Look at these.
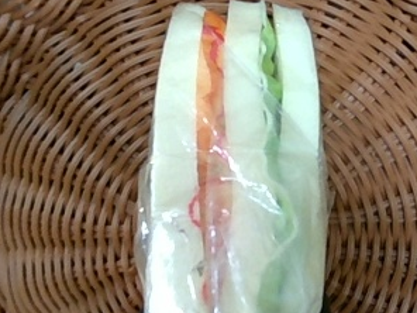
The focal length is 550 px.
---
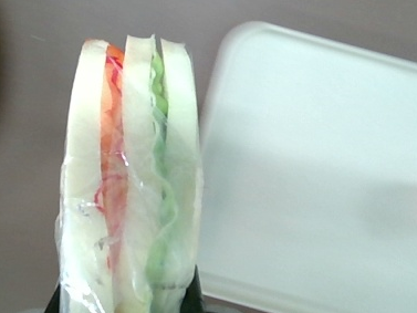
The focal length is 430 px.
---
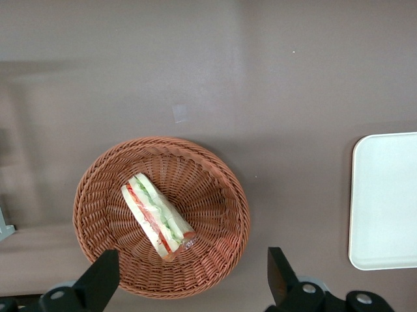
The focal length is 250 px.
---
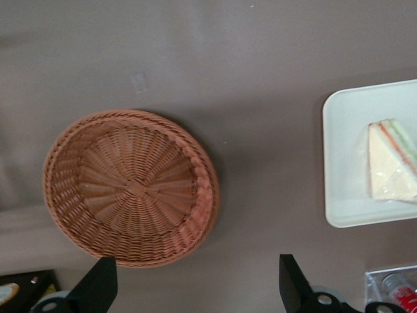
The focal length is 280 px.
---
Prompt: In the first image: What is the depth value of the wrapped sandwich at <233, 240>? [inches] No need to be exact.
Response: About 5 inches.

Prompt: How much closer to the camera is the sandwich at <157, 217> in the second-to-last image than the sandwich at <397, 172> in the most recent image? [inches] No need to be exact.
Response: 2 inches.

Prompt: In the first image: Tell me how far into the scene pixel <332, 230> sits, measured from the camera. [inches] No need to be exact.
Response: About 8 inches.

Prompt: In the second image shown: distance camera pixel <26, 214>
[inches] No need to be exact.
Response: About 16 inches.

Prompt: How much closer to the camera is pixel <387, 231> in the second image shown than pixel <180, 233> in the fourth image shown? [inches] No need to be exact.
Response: 4 inches.

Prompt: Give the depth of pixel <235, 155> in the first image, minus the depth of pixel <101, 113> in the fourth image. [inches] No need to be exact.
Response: -11 inches.

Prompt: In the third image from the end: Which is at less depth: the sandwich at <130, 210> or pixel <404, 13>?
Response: The sandwich at <130, 210>.

